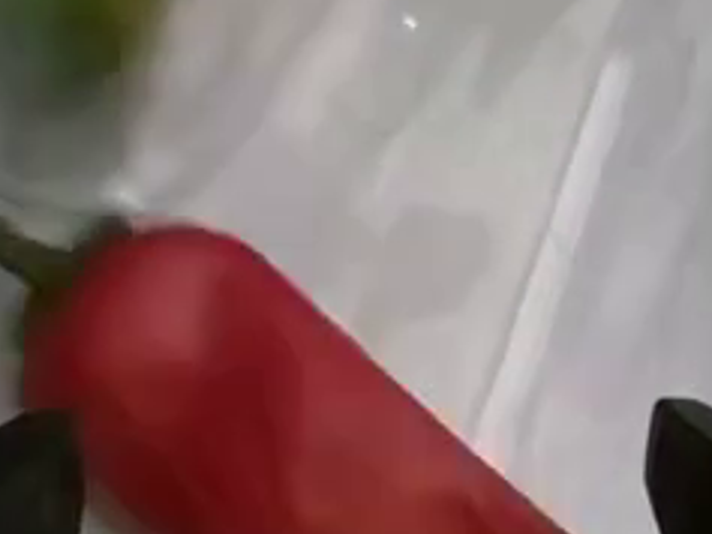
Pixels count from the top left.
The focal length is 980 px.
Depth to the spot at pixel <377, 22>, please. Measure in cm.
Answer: 19.6 cm
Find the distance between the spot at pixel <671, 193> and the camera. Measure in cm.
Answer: 19.8 cm
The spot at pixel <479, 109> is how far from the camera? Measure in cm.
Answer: 19.4 cm
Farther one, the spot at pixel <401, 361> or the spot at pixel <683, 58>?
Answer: the spot at pixel <683, 58>
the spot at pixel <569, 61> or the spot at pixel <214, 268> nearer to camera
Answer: the spot at pixel <214, 268>
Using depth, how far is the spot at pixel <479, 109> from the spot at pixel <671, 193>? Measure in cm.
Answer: 4.2 cm
